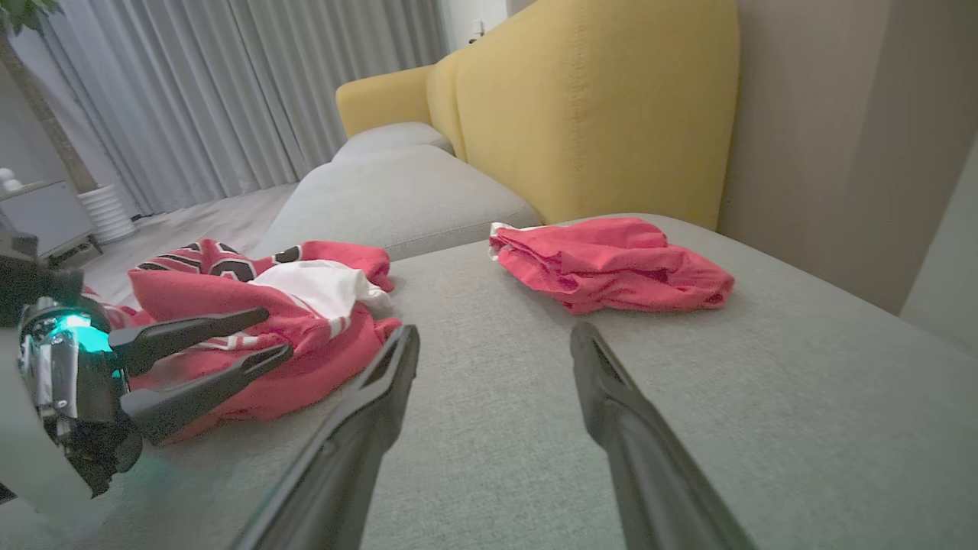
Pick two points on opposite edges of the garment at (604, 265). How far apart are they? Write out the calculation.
True size ≈ 16.2 cm
Endpoints: (505, 268), (712, 262)
Apparent size = sqrt((712 - 505)^2 + (268 - 262)^2) = 207 px
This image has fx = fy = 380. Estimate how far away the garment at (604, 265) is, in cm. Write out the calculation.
Depth = focal length * true size / apparent size = 380 * 16.2 / 207 = 29.7 cm
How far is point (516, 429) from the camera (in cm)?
21.6
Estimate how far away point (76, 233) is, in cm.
215.5
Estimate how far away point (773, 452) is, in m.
0.190
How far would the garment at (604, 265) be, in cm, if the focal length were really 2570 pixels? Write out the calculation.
Depth = focal length * true size / apparent size = 2570 * 16.2 / 207 = 201.1 cm
